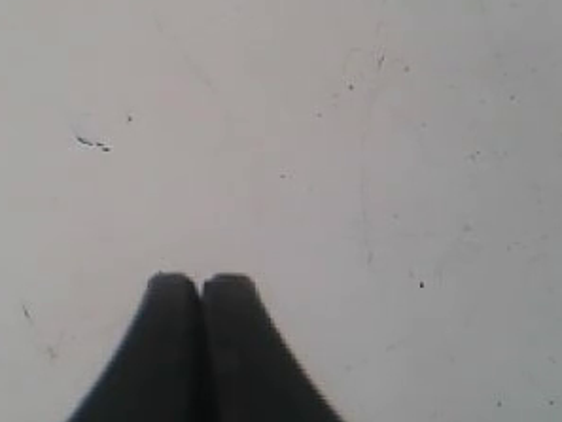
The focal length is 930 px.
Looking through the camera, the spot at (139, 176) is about 12.1 inches away.
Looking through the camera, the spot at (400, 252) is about 11.2 inches away.
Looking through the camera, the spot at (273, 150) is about 12.3 inches away.
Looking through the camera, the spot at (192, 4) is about 14.5 inches away.
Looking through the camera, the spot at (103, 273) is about 11.1 inches away.
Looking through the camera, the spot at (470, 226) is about 11.3 inches away.
